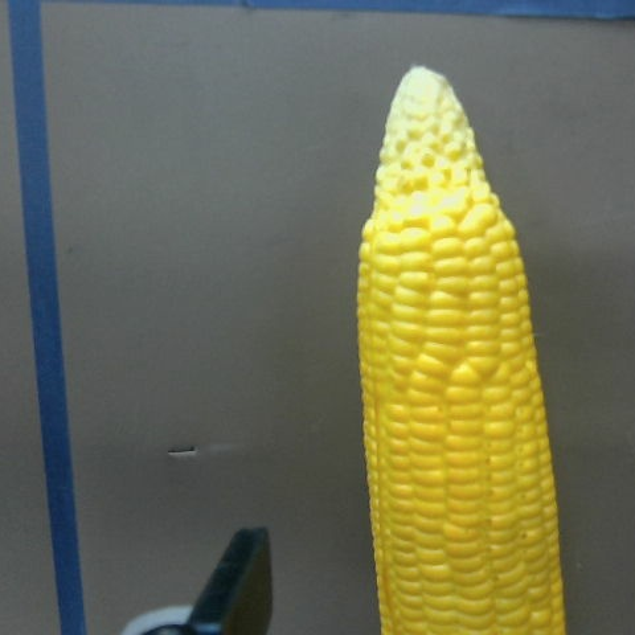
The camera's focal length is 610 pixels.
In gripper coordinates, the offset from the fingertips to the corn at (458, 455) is 0.0 cm right, 2.8 cm up and 1.7 cm back.
